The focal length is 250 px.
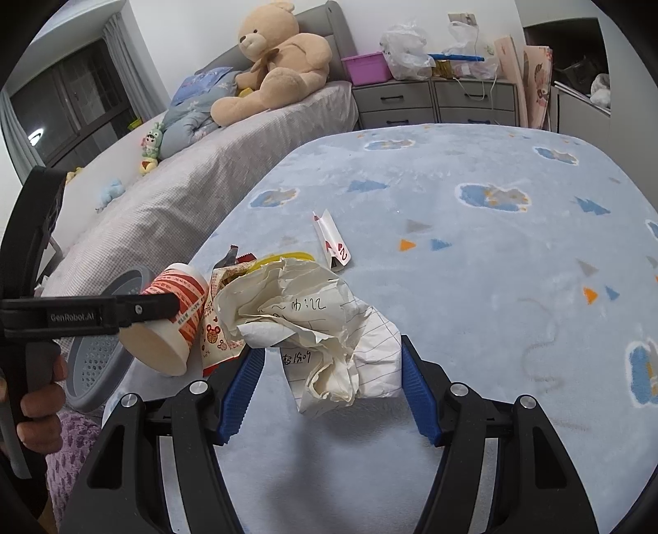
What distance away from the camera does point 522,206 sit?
19.8 centimetres

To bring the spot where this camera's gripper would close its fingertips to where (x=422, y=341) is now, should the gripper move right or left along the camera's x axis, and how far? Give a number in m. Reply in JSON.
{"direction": "right", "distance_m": 0.058}

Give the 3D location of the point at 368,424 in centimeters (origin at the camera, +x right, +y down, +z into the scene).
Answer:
(2.2, 8.5, 12.5)

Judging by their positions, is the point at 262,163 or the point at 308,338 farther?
the point at 262,163

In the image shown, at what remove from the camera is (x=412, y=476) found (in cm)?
9.6

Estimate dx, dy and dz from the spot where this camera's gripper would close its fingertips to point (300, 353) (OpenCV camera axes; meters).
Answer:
(-0.014, -0.003, -0.025)

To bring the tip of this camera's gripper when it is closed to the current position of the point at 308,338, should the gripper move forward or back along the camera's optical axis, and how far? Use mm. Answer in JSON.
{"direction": "back", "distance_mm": 32}

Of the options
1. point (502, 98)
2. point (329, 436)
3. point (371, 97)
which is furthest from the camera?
point (371, 97)

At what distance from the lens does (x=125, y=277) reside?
0.350 meters

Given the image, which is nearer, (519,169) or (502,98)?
(519,169)

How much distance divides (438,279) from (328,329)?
0.112 metres

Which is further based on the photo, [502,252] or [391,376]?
[502,252]

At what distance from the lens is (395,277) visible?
192 mm

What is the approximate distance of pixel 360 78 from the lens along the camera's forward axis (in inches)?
43.12

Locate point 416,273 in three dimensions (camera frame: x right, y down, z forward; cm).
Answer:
(6.7, -0.1, 18.7)

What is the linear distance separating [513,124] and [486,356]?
145.4 centimetres

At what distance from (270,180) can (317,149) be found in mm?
128

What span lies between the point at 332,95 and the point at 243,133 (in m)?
0.626

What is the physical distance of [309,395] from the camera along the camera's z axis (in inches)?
3.78

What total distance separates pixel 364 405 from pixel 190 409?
0.103 metres

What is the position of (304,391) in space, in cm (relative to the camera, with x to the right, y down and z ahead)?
(-1.1, 4.9, 9.9)

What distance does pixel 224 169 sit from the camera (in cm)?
61.7

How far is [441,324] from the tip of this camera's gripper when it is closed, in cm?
7.7

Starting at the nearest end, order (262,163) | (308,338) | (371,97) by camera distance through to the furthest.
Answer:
(308,338), (262,163), (371,97)

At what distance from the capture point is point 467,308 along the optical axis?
154mm

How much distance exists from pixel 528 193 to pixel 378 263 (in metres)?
0.201

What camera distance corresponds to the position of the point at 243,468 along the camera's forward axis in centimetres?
12.0
